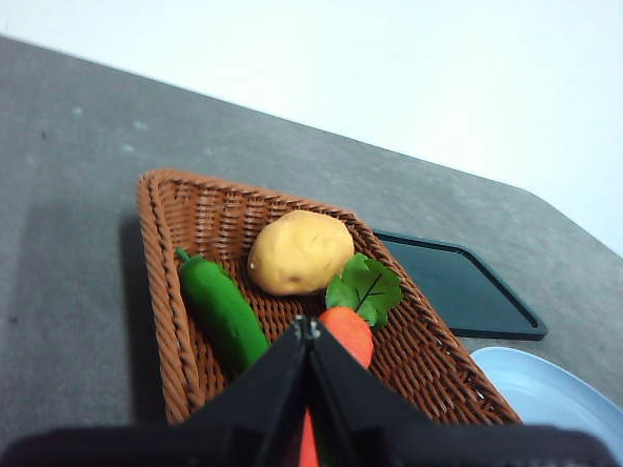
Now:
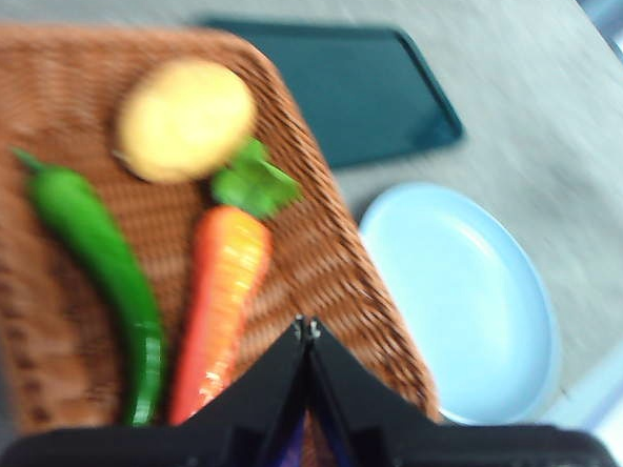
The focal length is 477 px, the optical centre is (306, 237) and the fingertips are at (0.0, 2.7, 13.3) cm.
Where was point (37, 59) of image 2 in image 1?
[198, 196]
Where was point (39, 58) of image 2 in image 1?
[199, 195]
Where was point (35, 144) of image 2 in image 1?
[188, 252]
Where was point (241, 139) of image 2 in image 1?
[347, 259]
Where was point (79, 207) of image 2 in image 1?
[219, 282]
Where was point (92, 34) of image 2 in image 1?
[238, 187]
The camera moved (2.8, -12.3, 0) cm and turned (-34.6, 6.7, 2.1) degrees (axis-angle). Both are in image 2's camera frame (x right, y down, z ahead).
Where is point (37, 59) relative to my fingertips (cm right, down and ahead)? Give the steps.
Same point in image 1: (198, 196)
Lens distortion: small
Corrected for the turn = (198, 196) rotated by (34.6, -6.7, -2.1) degrees = (85, -159)
Parallax in y = -159 - 59 = -218 px
Pixels from centre = -159 - 237 = -396 px
Depth = (focal length * move down - pixels from centre * move ahead) / parallax = (477 * (-12.3) - (-396) * 0) / (-218) = (-5867.1 - 0) / (-218) = -5867.1 / (-218) = 26.9 cm
Right of the camera = (x - centre x) * depth / focal length = (37 - 306) * 26.9 / 477 = -15.2 cm
Down from the camera = (y - centre y) * depth / focal length = (59 - 237) * 26.9 / 477 = -10.0 cm
From the fingertips = (right, down, depth) - fingertips = (-15.2, -10.0, 26.9) - (0.0, 2.7, 13.3) = (-15.2, -12.7, 13.6) cm
Between the fingers? no
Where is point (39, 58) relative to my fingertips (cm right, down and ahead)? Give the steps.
Same point in image 1: (199, 195)
Lens distortion: small
Corrected for the turn = (199, 195) rotated by (34.6, -6.7, -2.1) degrees = (86, -161)
Parallax in y = -161 - 58 = -219 px
Pixels from centre = -161 - 237 = -398 px
Depth = (focal length * move down - pixels from centre * move ahead) / parallax = (477 * (-12.3) - (-398) * 0) / (-219) = (-5867.1 - 0) / (-219) = -5867.1 / (-219) = 26.8 cm
Right of the camera = (x - centre x) * depth / focal length = (39 - 306) * 26.8 / 477 = -15.0 cm
Down from the camera = (y - centre y) * depth / focal length = (58 - 237) * 26.8 / 477 = -10.1 cm
From the fingertips = (right, down, depth) - fingertips = (-15.0, -10.1, 26.8) - (0.0, 2.7, 13.3) = (-15.0, -12.8, 13.5) cm
Between the fingers? no
